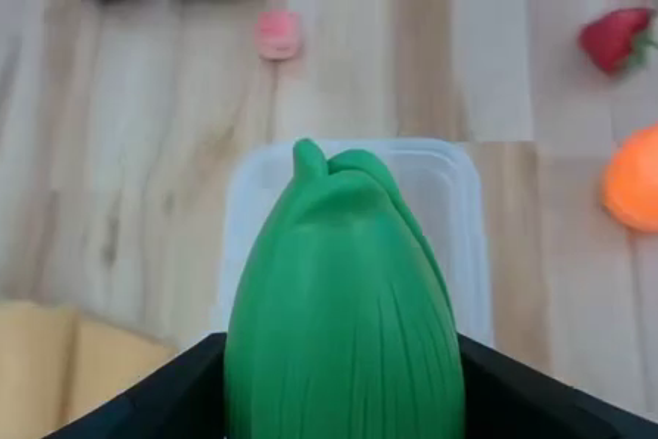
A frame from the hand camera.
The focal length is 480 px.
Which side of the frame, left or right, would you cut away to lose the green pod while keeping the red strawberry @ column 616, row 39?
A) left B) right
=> A
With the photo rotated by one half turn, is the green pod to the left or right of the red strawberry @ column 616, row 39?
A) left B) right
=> B
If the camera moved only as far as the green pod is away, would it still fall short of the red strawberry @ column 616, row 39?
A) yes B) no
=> A
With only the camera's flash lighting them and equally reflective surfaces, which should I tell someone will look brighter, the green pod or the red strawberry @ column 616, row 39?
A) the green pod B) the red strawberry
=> A
